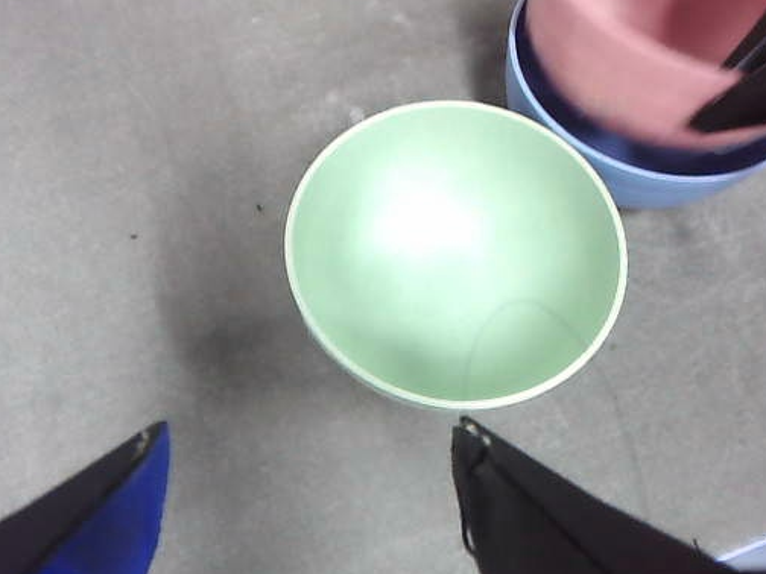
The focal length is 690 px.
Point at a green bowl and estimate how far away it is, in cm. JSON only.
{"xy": [455, 240], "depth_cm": 38.0}
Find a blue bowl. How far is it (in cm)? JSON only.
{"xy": [646, 176], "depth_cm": 31.4}
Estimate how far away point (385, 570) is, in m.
0.330
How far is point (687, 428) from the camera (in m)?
0.347
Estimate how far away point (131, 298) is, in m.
0.386
